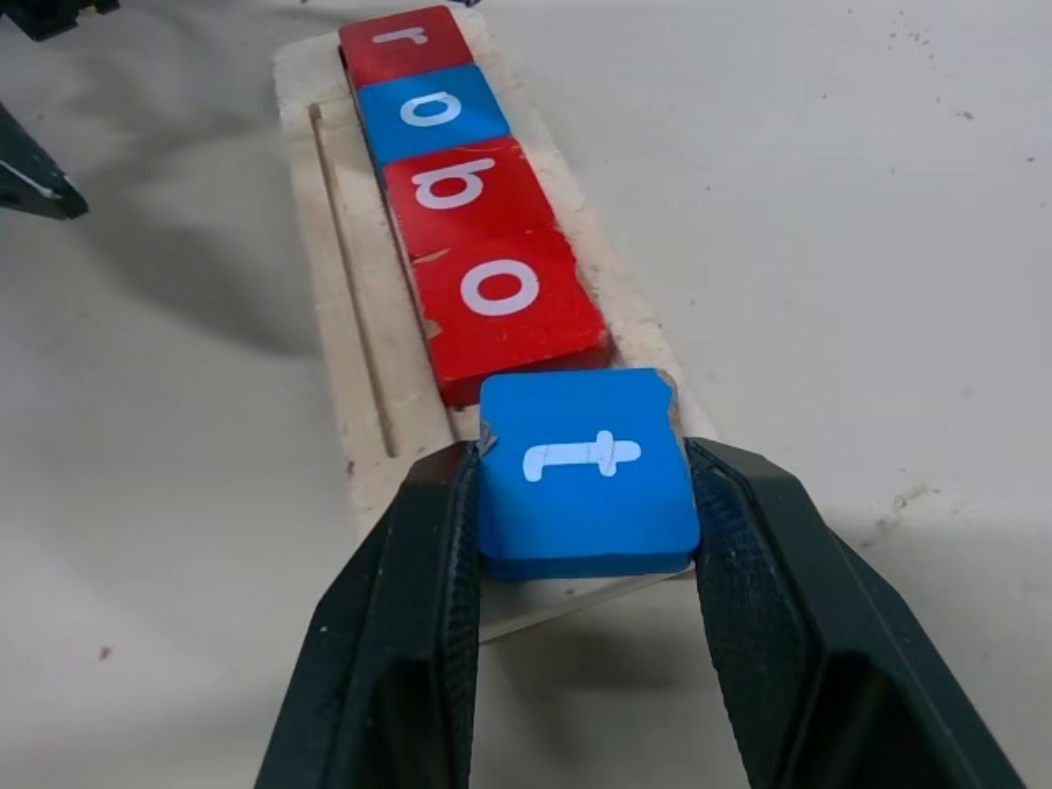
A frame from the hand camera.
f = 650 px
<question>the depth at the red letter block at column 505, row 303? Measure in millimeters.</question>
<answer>110</answer>
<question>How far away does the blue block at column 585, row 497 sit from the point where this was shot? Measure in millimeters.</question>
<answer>88</answer>
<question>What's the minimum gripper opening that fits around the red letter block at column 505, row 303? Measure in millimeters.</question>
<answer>27</answer>
